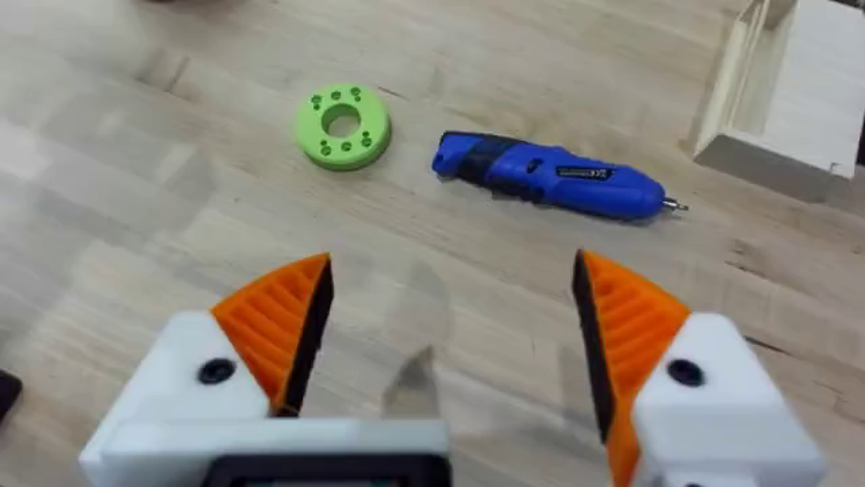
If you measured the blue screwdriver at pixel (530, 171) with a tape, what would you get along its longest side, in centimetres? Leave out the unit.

22.2

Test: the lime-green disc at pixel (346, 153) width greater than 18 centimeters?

No

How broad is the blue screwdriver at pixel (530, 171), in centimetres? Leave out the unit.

4.9

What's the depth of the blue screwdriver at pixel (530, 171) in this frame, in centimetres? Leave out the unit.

43.1

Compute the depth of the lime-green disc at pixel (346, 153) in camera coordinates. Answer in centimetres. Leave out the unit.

45.9

